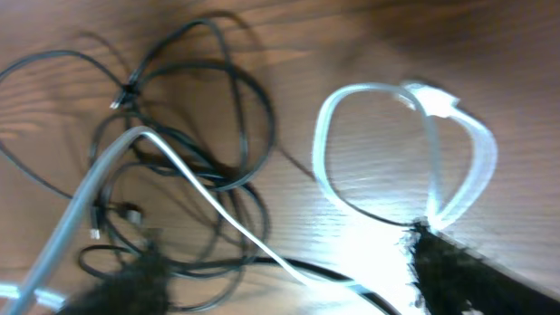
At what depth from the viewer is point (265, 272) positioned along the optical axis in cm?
24.9

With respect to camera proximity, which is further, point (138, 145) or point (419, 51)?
point (138, 145)

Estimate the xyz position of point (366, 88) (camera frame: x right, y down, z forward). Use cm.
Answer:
(5.6, -4.4, 18.9)

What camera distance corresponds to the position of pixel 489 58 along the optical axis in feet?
0.521

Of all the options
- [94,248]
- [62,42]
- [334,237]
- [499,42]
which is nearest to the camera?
[499,42]

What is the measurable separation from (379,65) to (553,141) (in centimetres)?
10.0

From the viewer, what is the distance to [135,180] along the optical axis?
0.297 meters

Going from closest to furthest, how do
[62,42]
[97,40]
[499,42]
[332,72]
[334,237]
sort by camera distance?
[499,42] → [332,72] → [334,237] → [97,40] → [62,42]

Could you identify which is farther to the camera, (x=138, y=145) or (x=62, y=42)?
(x=62, y=42)

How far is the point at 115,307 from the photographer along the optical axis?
2.67 inches

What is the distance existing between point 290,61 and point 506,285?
0.178 metres

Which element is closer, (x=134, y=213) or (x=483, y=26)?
(x=483, y=26)

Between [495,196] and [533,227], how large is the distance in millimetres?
25

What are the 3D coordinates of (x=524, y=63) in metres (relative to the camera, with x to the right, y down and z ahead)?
(0.128, -0.049, 0.153)

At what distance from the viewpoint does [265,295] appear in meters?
0.253

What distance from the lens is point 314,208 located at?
21.9 centimetres

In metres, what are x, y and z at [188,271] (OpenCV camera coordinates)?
(-0.090, 0.112, 0.288)

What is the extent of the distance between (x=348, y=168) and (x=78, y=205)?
12.82 inches

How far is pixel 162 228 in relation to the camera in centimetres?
29.2

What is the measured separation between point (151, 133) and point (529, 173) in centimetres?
28.4

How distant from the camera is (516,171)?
0.163 m

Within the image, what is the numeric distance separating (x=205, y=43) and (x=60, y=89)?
0.205 meters

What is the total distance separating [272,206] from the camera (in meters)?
0.234
